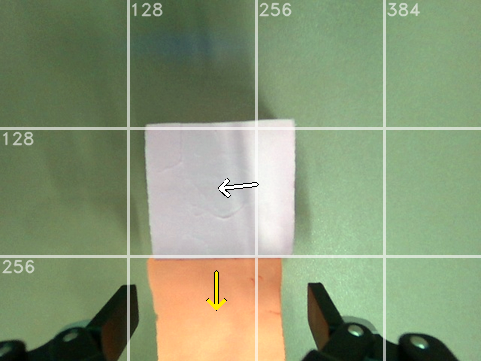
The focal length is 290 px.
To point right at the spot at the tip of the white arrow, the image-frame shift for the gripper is up.
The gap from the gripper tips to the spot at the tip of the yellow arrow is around 1.3 inches.
